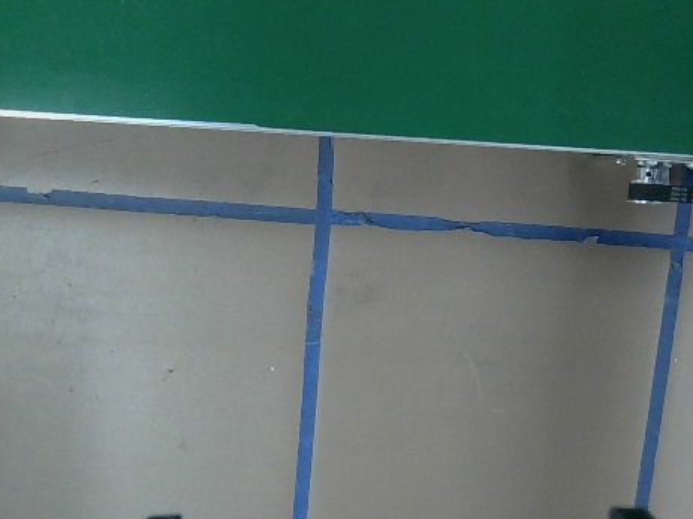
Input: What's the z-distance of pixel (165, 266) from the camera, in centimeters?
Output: Around 45.4 centimeters.
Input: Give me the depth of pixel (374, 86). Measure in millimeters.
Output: Close to 374 millimeters.
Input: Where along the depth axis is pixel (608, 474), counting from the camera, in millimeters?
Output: It's 484 millimeters away.
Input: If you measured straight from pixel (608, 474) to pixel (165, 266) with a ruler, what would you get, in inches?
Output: Roughly 13.3 inches in a straight line.
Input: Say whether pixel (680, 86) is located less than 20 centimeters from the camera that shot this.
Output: no
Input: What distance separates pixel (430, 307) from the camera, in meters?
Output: Pixel (430, 307) sits about 0.465 meters away.
